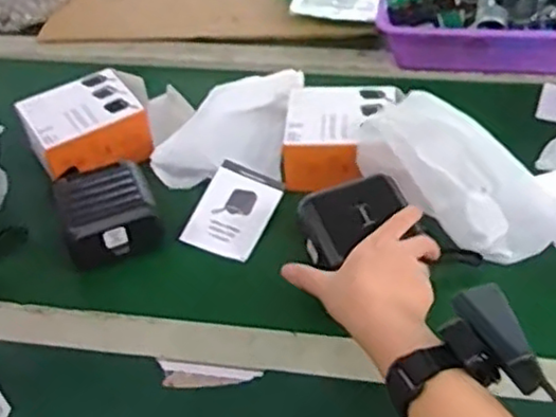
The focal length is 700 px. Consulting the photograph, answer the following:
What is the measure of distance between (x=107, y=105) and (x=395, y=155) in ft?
1.045

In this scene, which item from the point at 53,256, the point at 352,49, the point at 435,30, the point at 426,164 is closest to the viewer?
the point at 426,164

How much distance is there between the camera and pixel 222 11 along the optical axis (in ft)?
3.266

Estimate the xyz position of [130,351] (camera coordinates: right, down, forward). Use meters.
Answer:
(-0.124, 0.121, 0.584)

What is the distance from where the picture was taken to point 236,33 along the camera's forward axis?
95.6 cm

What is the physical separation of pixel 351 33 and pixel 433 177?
0.365 meters

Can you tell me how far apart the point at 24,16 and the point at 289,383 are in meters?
0.714

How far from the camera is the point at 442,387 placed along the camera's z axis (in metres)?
0.402

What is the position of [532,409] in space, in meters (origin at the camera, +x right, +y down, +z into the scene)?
(0.195, 0.154, 0.526)

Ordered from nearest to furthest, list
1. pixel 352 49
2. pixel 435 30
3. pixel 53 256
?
pixel 53 256 < pixel 435 30 < pixel 352 49

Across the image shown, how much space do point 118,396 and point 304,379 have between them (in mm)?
149

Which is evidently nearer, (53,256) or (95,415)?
(95,415)

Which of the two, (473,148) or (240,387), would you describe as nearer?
(240,387)

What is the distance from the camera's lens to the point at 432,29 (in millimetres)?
816

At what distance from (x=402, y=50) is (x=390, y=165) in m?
0.236

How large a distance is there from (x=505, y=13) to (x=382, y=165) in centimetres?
28.3

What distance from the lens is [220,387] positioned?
552mm

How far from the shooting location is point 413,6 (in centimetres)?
81.8

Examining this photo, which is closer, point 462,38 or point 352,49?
point 462,38

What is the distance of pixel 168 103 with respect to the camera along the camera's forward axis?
33.94 inches

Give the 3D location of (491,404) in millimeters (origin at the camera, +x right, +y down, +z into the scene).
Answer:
(118, 108, 378)

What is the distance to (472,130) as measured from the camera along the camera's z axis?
0.666 meters

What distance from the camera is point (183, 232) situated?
2.268 feet
